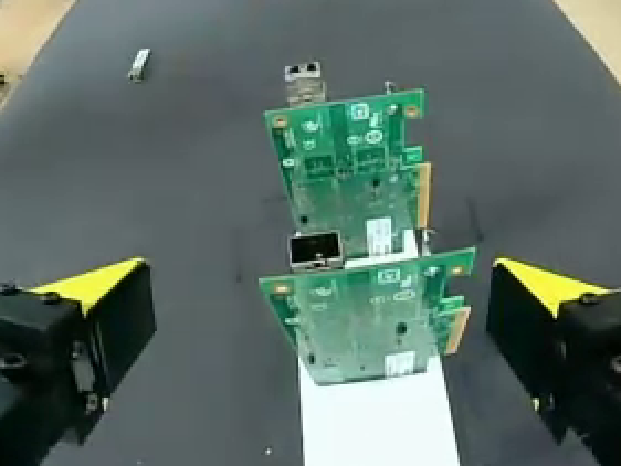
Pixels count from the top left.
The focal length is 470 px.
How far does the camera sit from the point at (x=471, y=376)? Around 0.248 meters
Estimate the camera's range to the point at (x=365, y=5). Around 0.480 meters
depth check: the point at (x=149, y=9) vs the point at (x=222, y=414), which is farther The point at (x=149, y=9)
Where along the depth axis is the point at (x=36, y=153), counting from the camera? Around 0.421 meters
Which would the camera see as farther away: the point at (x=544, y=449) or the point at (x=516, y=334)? The point at (x=544, y=449)
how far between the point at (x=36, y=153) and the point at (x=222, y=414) Around 0.332 meters
